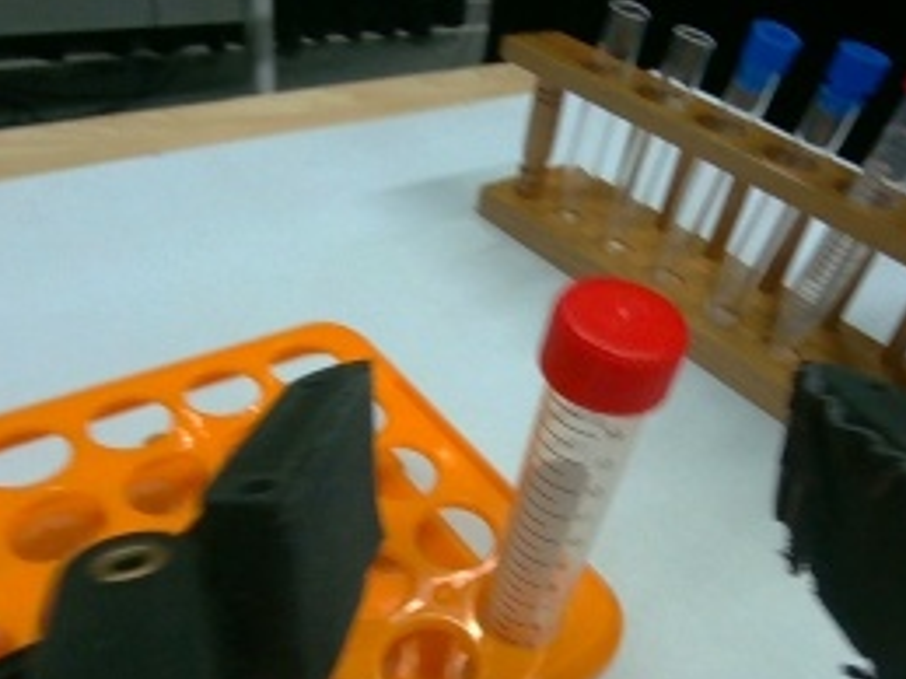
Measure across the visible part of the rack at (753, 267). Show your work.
Real span ~ 9.0 cm
Opposite edges: (707, 367), (809, 149)
Span in pixels = sqrt((809 - 707)**2 + (367 - 149)**2) = 241 px
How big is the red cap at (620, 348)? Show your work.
Real span ~ 1.8 cm
Opposite edges: (549, 325), (671, 366)
Span in pixels = sqrt((671 - 549)**2 + (366 - 325)**2) = 129 px
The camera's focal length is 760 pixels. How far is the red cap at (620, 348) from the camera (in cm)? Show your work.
Distance from the camera = focal length * real span / span in pixels = 760 * 1.8 / 129 = 10.6 cm
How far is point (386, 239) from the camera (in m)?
0.35
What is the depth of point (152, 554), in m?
0.07
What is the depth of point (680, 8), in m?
1.16
